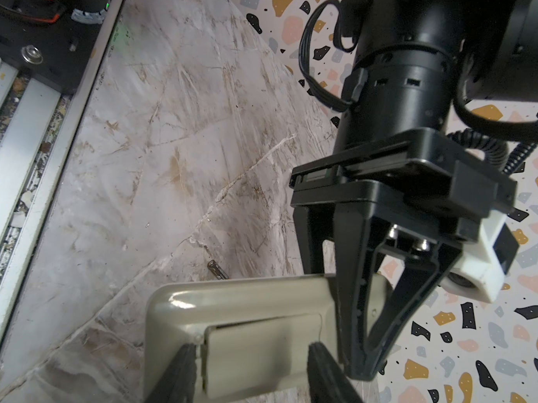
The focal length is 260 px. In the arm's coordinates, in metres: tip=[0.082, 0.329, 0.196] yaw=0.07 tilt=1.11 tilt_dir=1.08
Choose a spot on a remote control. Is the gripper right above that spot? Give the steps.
Remote control: at (250, 312)
Spot straight below the gripper: (221, 354)
Offset right in the image ≈ 0.010 m
Offset up in the image ≈ 0.014 m
Image right, in the arm's axes = (cos(yaw), sin(yaw)) = (cos(0.07), sin(0.07)) = (0.998, 0.070)
Image up, in the arm's axes = (-sin(yaw), cos(yaw)) = (-0.070, 0.998)
Move = offset right * image right + offset up * image up = 0.010 * (0.998, 0.070) + 0.014 * (-0.070, 0.998) = (0.009, 0.015) m
Target = tip + move = (0.082, 0.329) + (0.009, 0.015) = (0.091, 0.344) m
Length of the move = sqrt(0.009^2 + 0.015^2) = 0.017 m
Lined up (within 0.02 m)? 0.017 < 0.02, so yes
